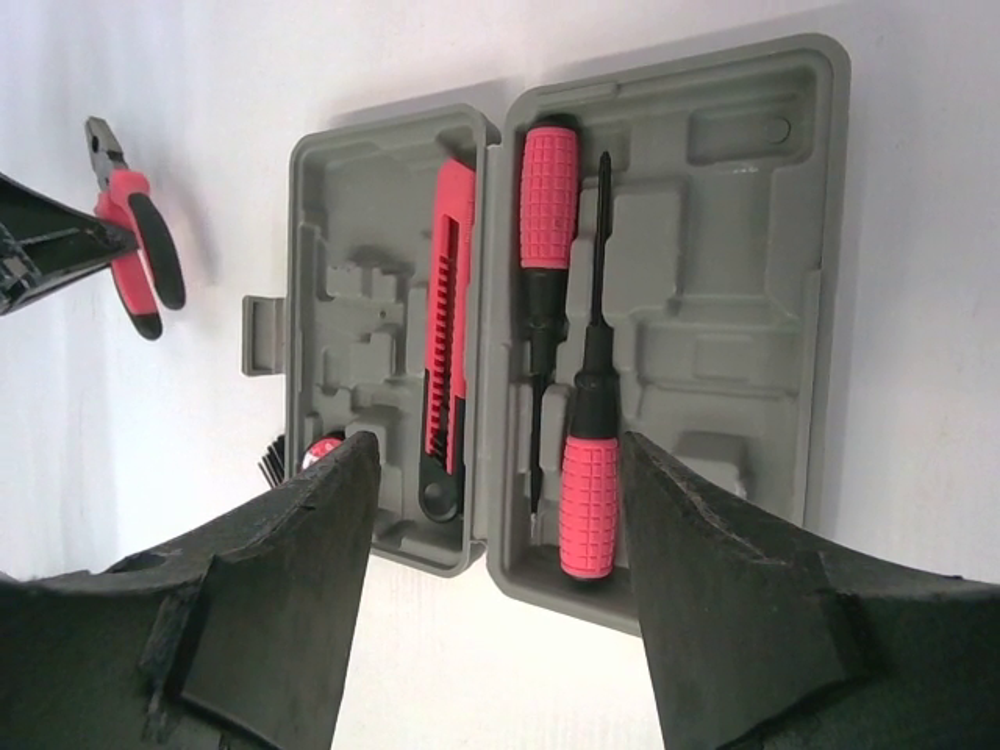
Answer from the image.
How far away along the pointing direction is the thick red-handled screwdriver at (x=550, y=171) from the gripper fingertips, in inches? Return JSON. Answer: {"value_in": 4.8}
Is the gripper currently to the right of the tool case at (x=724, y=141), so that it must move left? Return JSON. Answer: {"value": false}
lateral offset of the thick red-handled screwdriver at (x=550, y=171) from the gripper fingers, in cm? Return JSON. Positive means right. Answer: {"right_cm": 2.0}
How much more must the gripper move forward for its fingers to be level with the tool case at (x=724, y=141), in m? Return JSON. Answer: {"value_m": 0.109}
